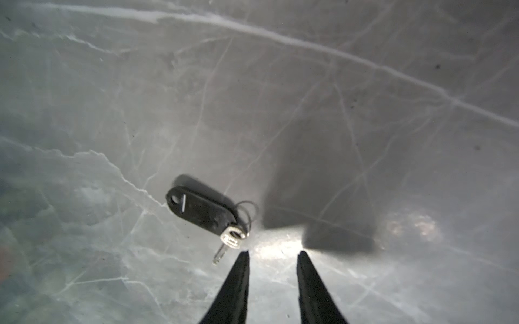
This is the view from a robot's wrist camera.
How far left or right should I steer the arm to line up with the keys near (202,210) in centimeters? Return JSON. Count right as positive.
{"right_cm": -4.3}
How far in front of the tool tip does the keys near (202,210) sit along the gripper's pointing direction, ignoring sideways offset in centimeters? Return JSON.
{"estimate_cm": 2.8}
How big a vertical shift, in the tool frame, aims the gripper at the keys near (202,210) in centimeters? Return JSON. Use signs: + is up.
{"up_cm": 0.7}
